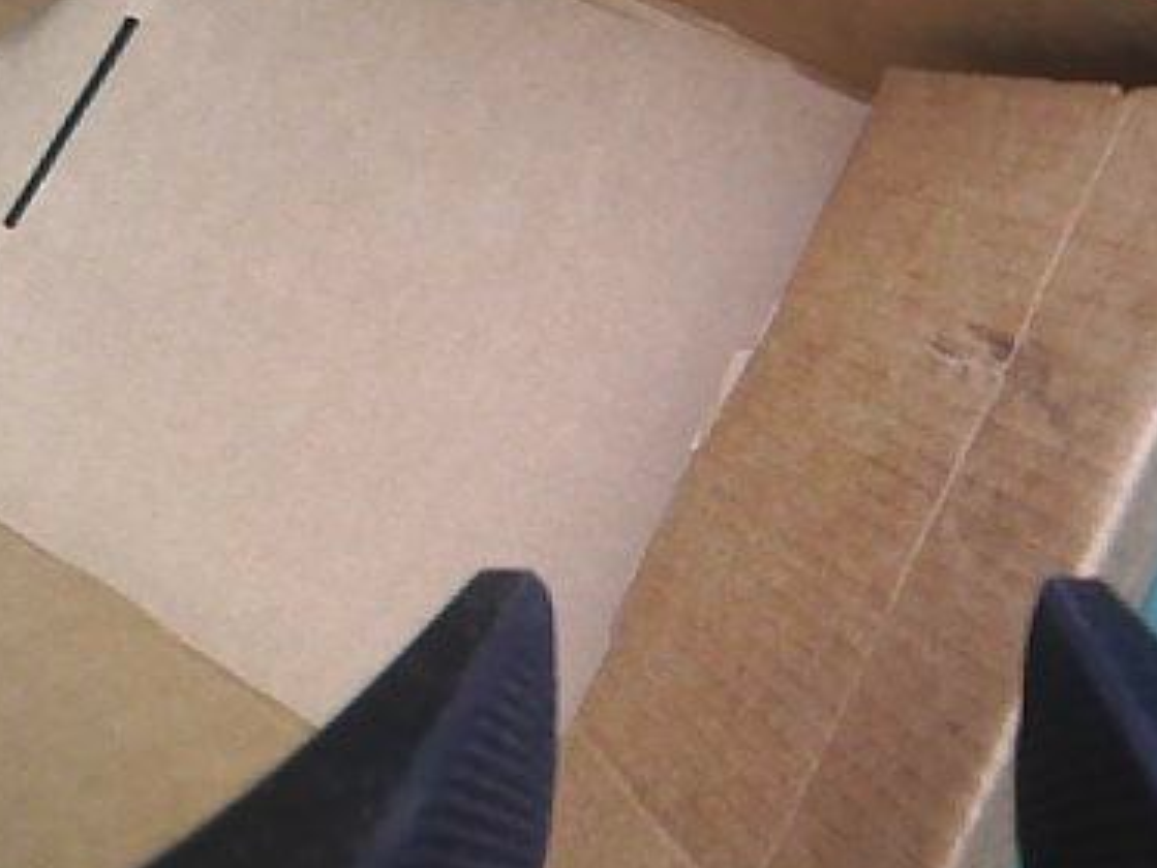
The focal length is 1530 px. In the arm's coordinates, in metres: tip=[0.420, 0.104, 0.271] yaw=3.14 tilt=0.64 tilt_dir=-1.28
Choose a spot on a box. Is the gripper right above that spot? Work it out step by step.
Box: at (445, 150)
Spot straight below the gripper: (971, 682)
Gap right in the picture ≈ -0.119 m
Gap up in the picture ≈ 0.117 m
Picture right, in the arm's axes = (cos(yaw), sin(yaw)) = (cos(3.14), sin(3.14)) = (-1.000, 0.002)
Picture up, in the arm's axes = (-sin(yaw), cos(yaw)) = (-0.002, -1.000)
Move = gap right × picture right + gap up × picture up = -0.119 × (-1.000, 0.002) + 0.117 × (-0.002, -1.000) = (0.119, -0.117) m
Goal = tip + move = (0.420, 0.104) + (0.119, -0.117) = (0.539, -0.013) m
Distance to move = √(0.119² + (-0.117)²) = 0.167 m
Lined up (within 0.02 m)? 0.167 ≥ 0.02, so no
